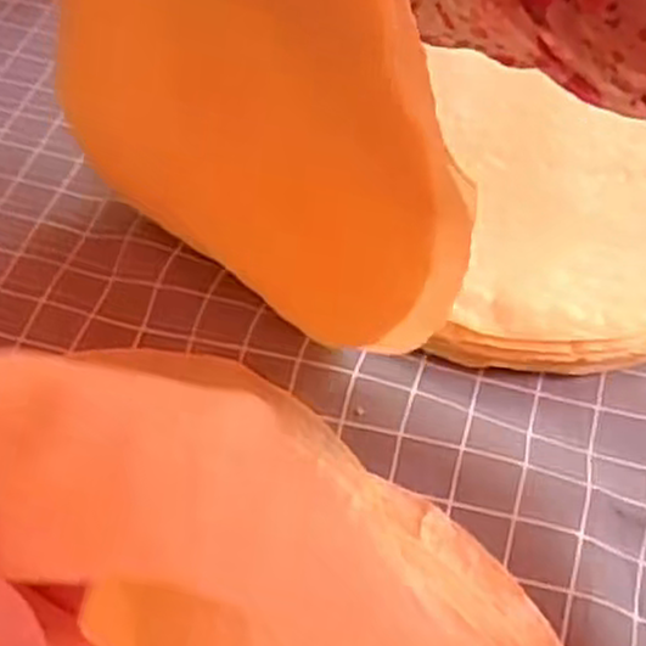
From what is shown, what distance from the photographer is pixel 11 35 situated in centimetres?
85.9

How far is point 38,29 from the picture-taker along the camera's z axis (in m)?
0.859

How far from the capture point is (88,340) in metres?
0.665

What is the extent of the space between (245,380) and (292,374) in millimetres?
32

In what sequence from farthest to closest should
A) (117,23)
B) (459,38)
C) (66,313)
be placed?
(66,313) → (117,23) → (459,38)

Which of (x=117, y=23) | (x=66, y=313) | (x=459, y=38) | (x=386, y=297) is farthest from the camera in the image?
(x=66, y=313)

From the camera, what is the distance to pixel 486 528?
0.560 m

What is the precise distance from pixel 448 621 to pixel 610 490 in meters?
0.129

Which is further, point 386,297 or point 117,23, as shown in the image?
point 117,23

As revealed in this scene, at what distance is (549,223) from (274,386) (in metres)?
0.236

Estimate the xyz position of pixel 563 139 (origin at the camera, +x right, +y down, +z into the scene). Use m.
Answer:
(0.184, -0.141, 0.718)

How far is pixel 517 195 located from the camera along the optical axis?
0.699 meters

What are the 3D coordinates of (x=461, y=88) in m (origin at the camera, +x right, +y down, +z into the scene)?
(0.109, -0.185, 0.736)

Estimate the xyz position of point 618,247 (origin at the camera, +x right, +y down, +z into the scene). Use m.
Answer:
(0.210, -0.054, 0.668)

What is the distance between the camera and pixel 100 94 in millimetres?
638

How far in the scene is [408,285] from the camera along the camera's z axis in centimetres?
49.1

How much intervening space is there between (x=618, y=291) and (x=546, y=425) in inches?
4.27

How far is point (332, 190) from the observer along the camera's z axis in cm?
48.5

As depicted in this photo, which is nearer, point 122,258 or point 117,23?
point 117,23

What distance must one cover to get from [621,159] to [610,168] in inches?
0.45

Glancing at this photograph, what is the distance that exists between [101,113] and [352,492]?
1.014 feet

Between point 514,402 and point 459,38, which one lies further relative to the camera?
point 514,402

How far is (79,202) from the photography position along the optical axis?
0.727 metres
